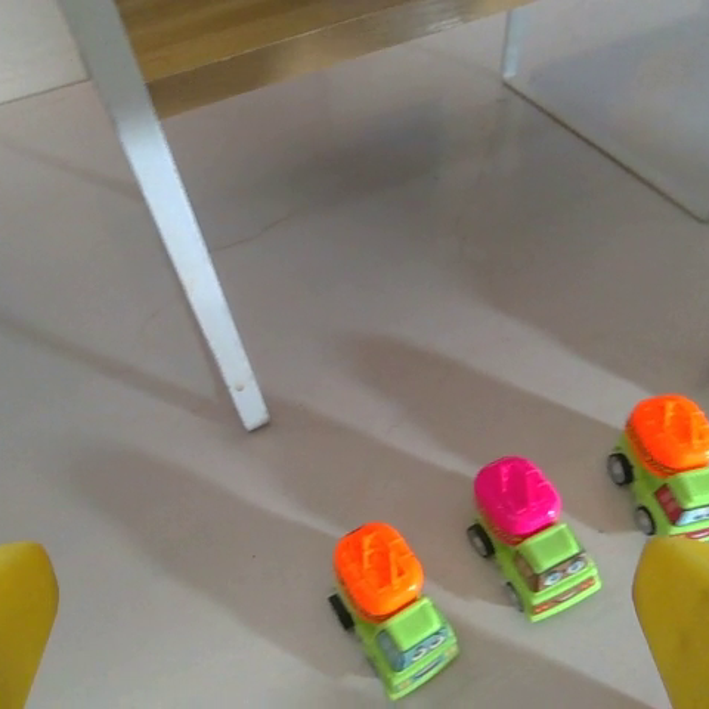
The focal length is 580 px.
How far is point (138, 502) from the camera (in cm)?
25.5
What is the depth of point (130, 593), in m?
0.230
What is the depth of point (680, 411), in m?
0.215
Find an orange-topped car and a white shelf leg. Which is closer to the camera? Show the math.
Orange-topped car: pixel (665, 454), depth ≈ 20.8 cm
White shelf leg: pixel (93, 21), depth ≈ 13.7 cm
Comparison: 13.7 < 20.8
Closer: white shelf leg
